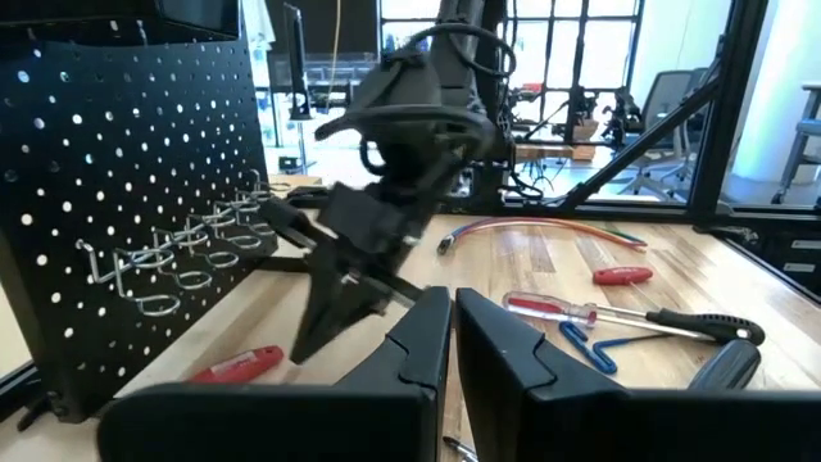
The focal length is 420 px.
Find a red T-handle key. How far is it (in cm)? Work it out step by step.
Pixel: (625, 275)
Edge pixels: (593, 276), (651, 276)
Size in pixels = 651 - 593 = 58 px
Actual size ~ 7.6 cm
Distance from the camera = focal length * actual size / size in pixels = 420 * 7.6 / 58 = 55.0 cm
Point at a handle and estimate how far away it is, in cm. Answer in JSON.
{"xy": [725, 327], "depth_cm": 40.0}
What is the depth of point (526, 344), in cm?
7.2
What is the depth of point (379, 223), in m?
0.293
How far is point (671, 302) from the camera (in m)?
0.488
